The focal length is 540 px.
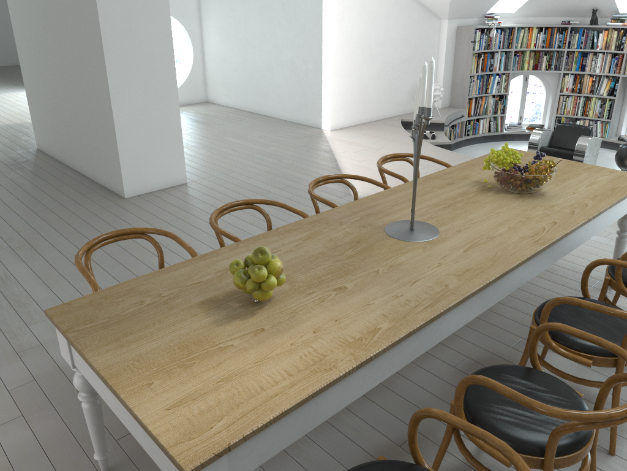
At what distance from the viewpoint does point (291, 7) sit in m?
7.99

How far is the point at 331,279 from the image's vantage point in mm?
2215

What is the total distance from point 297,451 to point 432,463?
0.59 meters

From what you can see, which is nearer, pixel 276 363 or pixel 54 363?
pixel 276 363

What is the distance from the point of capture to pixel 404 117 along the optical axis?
892 centimetres

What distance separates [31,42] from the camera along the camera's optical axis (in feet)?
20.6

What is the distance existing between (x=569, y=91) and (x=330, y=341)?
31.2 ft

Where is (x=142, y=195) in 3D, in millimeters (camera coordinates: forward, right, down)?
(5510, -1731, -242)

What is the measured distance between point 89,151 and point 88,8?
5.11ft

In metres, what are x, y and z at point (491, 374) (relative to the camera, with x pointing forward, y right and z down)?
(2.13, 0.70, 0.61)

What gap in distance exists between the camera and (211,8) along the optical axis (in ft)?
31.1

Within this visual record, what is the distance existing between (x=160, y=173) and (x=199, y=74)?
5.01 meters

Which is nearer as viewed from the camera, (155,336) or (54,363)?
(155,336)

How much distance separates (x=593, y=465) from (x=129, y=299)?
6.11 feet

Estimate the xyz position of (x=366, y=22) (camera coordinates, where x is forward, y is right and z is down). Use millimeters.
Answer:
(7966, 777, -2884)

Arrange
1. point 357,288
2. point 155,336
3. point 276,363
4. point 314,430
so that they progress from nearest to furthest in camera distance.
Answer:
point 276,363 < point 155,336 < point 357,288 < point 314,430

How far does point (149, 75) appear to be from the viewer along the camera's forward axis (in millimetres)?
5250

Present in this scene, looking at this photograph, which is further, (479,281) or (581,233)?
(581,233)

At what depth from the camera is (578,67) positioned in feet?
31.5

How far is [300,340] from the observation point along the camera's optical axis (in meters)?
1.82

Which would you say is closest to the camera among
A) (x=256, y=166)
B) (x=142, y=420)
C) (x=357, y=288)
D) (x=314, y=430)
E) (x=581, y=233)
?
(x=142, y=420)

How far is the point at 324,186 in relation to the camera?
5746mm

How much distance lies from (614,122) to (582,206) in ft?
25.6
